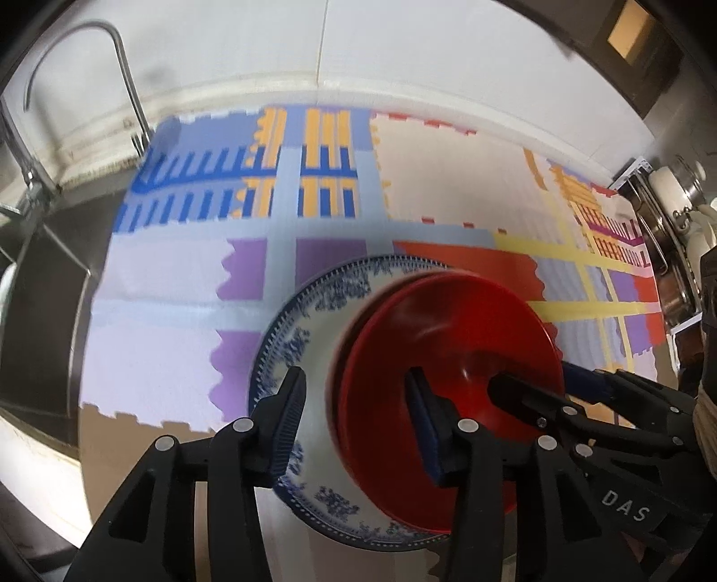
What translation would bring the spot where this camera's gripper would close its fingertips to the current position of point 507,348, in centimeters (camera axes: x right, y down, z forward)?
(8.6, -1.0, 0.5)

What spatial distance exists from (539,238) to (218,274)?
0.370 metres

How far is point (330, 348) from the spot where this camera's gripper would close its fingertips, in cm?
5.7

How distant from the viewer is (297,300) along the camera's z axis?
18.3cm

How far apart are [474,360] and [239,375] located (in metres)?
0.158

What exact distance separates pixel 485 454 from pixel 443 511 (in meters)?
0.057

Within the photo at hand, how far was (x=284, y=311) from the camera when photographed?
7.02 inches

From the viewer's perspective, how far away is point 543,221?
310 millimetres

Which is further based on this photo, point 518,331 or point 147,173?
point 147,173

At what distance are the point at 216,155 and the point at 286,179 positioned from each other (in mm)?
107

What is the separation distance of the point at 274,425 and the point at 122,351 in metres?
0.195

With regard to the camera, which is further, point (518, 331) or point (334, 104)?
point (334, 104)

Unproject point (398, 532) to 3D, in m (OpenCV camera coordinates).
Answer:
(0.029, 0.151, 0.134)

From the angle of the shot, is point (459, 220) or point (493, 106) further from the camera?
point (493, 106)

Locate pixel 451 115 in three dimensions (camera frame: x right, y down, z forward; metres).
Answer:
(0.147, -0.289, 0.330)

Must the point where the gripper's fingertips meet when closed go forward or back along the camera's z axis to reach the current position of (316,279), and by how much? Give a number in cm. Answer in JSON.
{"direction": "forward", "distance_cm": 6.0}

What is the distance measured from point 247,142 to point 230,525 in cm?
35.8

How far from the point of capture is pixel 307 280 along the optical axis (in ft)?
0.720

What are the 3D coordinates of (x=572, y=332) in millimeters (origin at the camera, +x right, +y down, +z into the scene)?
(254, 33, 246)

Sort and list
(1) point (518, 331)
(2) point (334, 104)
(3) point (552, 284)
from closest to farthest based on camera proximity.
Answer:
(1) point (518, 331) < (3) point (552, 284) < (2) point (334, 104)

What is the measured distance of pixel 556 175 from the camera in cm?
37.3

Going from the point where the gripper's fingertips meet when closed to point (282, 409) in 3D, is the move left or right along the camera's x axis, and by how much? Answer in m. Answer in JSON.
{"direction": "left", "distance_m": 0.024}

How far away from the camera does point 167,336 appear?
0.182 m

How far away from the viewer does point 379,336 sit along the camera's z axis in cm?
11.9

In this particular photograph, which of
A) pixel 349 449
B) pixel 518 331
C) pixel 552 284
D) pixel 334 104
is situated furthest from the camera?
pixel 334 104

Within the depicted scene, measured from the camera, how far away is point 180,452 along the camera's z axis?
0.211 ft

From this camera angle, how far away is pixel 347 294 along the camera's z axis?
19.5 cm
